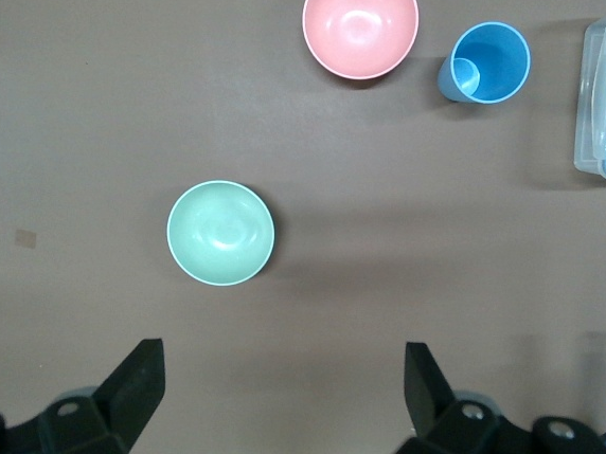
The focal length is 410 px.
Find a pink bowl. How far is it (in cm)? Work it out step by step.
Location: (360, 10)
Edge pixels: (303, 19), (417, 19)
Span in pixels = 417 - 303 = 114 px
Actual span ≈ 13.4 cm
Depth = focal length * actual span / span in pixels = 410 * 13.4 / 114 = 48.2 cm
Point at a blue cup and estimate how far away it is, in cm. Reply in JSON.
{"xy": [485, 68], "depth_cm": 51.0}
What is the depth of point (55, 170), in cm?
56.4
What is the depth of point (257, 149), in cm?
55.5
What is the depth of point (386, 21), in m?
0.508
